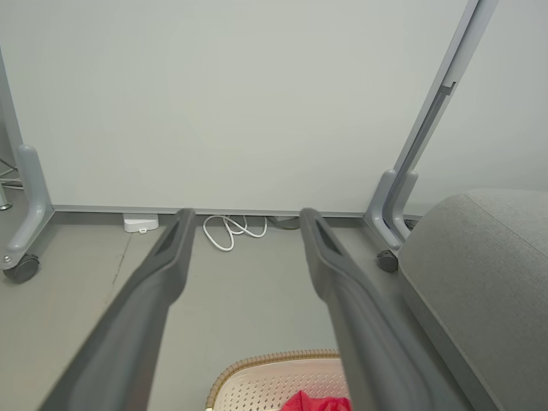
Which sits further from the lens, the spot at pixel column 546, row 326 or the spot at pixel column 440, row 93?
the spot at pixel column 440, row 93
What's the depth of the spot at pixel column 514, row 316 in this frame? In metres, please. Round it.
roughly 0.43 m
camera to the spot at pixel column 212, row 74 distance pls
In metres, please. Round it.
roughly 0.59 m
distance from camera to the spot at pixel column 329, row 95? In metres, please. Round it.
roughly 0.68 m
